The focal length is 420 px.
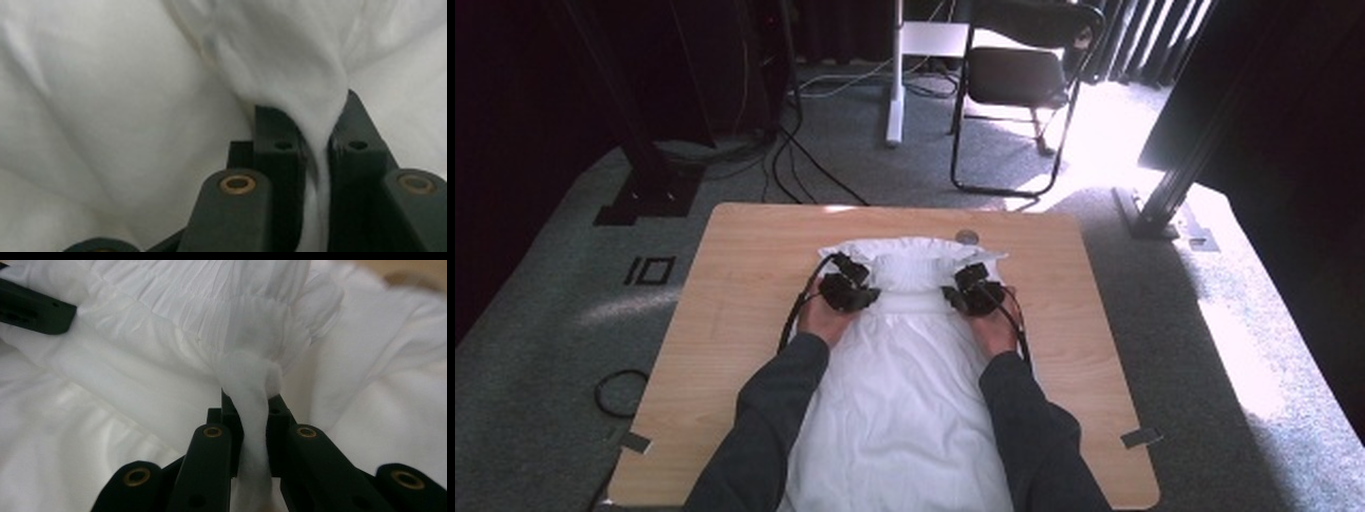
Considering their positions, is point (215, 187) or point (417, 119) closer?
point (215, 187)

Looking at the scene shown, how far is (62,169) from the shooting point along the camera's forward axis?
0.438ft

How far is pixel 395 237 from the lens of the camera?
0.212 feet

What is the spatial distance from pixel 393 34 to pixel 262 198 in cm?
8.8

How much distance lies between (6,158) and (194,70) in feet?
0.201

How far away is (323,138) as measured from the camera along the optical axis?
0.293 feet

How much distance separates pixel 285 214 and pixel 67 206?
0.075 metres

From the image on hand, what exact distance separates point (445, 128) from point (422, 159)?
0.053 ft

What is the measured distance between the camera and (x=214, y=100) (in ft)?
0.418

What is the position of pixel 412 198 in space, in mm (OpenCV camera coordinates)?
(31, 12, 67)

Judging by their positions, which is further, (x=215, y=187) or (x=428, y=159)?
(x=428, y=159)

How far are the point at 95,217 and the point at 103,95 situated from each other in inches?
1.41

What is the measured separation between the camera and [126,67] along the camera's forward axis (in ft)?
0.440

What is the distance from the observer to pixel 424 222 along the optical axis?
2.41 inches

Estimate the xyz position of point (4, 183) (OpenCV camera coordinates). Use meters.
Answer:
(-0.066, 0.017, 0.135)

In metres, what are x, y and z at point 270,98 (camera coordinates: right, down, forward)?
(0.011, -0.006, 0.096)

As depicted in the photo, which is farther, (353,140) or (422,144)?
(422,144)

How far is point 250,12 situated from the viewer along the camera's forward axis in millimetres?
101

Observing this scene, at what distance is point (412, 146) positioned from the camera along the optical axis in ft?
0.446

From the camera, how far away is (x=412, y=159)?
13.4 cm

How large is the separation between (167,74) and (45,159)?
0.045 metres
